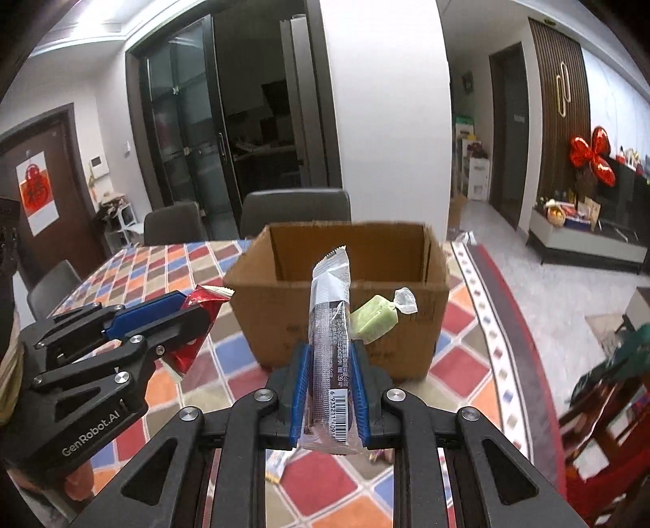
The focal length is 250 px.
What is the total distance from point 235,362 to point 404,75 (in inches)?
52.26

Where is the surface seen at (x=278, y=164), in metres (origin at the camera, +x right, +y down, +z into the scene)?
(-0.688, -1.587, 3.147)

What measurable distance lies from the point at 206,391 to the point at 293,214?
0.551 metres

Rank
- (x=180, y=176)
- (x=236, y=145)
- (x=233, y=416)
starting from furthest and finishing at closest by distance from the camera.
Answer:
(x=236, y=145) → (x=180, y=176) → (x=233, y=416)

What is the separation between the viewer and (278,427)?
6.8 centimetres

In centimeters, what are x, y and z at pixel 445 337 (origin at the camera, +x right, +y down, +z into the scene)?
(17.4, 8.6, 33.8)

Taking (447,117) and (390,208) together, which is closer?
(447,117)

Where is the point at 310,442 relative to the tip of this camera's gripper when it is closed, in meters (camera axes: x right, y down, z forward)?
(-0.009, 0.040, -0.030)

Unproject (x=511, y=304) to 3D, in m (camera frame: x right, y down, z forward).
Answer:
(0.326, 0.044, 0.360)

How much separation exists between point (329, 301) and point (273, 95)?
371.1 centimetres

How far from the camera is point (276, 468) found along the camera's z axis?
8.11 inches

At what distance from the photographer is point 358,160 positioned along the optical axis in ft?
3.906

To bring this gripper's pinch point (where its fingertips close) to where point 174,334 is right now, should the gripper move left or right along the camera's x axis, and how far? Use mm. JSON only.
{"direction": "left", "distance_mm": 76}

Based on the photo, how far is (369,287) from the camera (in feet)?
0.705

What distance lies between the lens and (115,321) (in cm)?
10.2

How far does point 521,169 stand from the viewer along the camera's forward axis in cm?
188.7

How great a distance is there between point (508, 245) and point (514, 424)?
89.58 inches

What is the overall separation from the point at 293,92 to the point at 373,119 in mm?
590

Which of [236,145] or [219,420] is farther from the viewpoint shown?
[236,145]

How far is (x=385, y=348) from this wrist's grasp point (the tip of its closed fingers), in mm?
147

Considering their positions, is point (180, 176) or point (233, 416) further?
point (180, 176)

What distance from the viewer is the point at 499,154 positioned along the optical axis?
2331mm

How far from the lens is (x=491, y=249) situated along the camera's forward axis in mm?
1853

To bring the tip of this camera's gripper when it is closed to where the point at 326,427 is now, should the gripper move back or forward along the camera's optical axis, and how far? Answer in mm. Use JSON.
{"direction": "back", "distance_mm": 35}

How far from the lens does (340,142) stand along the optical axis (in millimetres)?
1149

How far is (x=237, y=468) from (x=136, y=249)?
1146 millimetres

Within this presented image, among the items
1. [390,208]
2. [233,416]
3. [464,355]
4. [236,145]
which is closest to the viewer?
[233,416]
